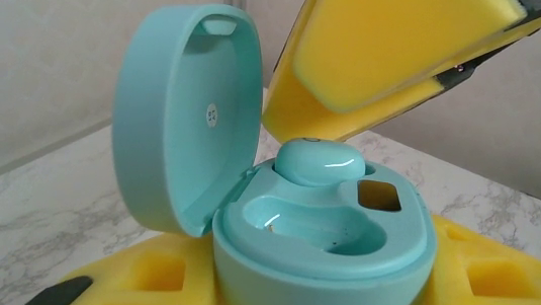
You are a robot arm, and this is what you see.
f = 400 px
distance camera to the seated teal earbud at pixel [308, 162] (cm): 9
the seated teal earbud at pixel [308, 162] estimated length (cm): 2
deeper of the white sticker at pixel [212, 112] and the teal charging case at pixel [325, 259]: white sticker
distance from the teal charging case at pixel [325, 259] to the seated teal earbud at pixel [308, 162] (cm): 3
